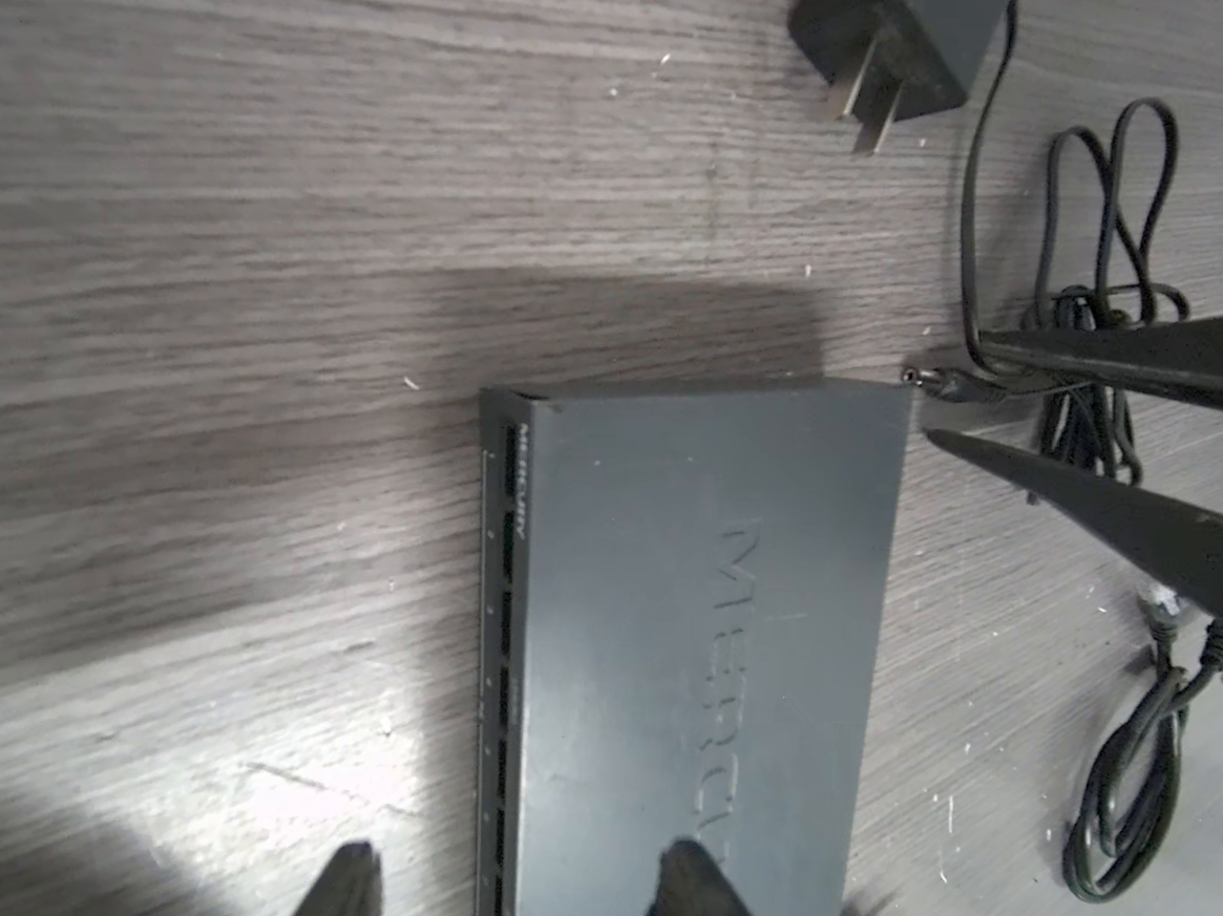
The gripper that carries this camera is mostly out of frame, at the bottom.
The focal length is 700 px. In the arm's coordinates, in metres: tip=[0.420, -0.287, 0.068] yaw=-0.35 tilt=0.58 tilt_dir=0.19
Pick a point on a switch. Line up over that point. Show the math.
Switch: pixel (680, 647)
Where the gripper would land: (376, 721)
Offset right in the picture ≈ 0.054 m
Offset up in the picture ≈ 0.012 m
Picture right, in the arm's axes = (cos(yaw), sin(yaw)) = (cos(-0.35), sin(-0.35)) = (0.939, -0.343)
Picture up, in the arm's axes = (-sin(yaw), cos(yaw)) = (0.343, 0.939)
Move = offset right × picture right + offset up × picture up = 0.054 × (0.939, -0.343) + 0.012 × (0.343, 0.939) = (0.055, -0.007) m
New position = tip + move = (0.420, -0.287) + (0.055, -0.007) = (0.475, -0.294) m
Length of the move = √(0.055² + (-0.007)²) = 0.055 m
Lined up before the move (within 0.02 m)? 0.055 ≥ 0.02, so no
